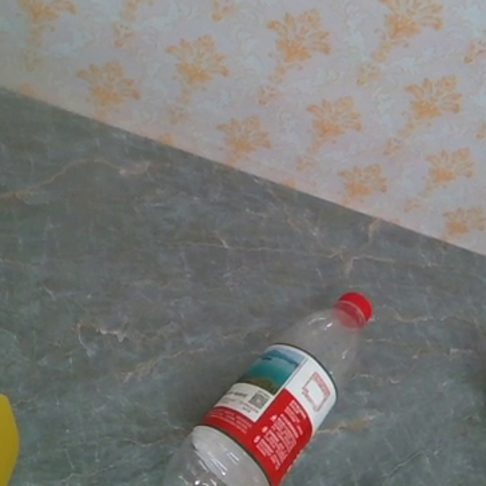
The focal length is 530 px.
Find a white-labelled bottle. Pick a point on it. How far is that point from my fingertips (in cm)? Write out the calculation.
Where the fingertips would meet: pixel (275, 419), depth ≈ 9.4 cm
White-labelled bottle: pixel (235, 458), depth ≈ 32.7 cm
Ahead = object depth - fingertip depth = 32.7 - 9.4 = 23.3 cm
Right of the fingertips ≈ -2.2 cm
Down from the fingertips ≈ 11.1 cm
Total distance = √(ahead² + right² + down²) = √(23.3² + (-2.2)² + 11.1²) = 25.9 cm
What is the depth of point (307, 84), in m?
0.492
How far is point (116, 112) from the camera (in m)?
0.524
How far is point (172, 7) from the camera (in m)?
0.440
